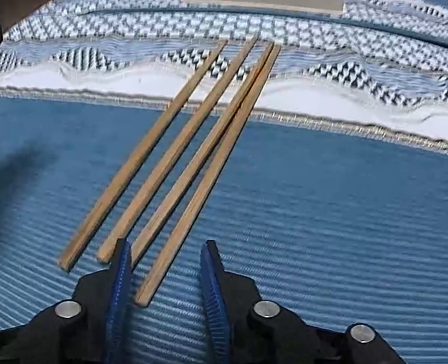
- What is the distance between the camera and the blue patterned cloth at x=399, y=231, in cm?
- roughly 15.8 centimetres
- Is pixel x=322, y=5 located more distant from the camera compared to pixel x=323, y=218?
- yes
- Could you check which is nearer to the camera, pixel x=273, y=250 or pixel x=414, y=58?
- pixel x=273, y=250
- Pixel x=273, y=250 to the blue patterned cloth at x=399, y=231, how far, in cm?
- roughly 7.4 centimetres
